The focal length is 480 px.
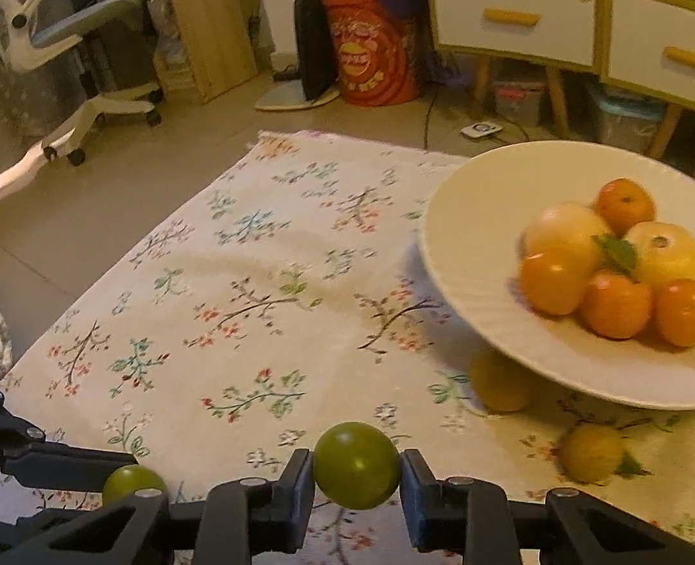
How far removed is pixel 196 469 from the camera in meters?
0.20

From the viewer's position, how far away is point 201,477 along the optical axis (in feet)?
0.66

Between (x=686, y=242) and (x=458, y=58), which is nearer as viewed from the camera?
(x=686, y=242)

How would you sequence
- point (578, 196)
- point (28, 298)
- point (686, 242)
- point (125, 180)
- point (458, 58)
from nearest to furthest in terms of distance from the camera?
point (686, 242), point (578, 196), point (28, 298), point (458, 58), point (125, 180)

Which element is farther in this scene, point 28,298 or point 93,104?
point 93,104

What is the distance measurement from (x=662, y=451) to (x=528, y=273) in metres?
0.10

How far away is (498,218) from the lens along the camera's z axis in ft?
0.89

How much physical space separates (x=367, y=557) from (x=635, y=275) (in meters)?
0.17

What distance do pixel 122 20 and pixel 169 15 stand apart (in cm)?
33.8

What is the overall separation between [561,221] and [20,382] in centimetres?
34.5

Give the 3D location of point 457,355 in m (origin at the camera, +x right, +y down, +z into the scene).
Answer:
(0.055, 0.036, 0.232)

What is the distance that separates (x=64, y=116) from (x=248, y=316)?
6.361 ft

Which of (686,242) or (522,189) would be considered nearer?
(686,242)

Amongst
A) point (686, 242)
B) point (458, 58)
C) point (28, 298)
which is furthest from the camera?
point (458, 58)

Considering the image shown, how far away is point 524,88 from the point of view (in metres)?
1.02

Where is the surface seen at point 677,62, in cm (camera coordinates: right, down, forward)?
(64.5, -47.0, 71.5)

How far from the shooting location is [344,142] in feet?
1.39

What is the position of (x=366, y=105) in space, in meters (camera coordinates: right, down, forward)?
(0.052, -0.503, 1.291)

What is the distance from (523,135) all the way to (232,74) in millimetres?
1133

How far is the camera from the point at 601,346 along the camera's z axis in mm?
202

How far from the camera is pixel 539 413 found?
202mm

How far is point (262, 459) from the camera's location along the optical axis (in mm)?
206

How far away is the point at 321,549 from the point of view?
171 mm
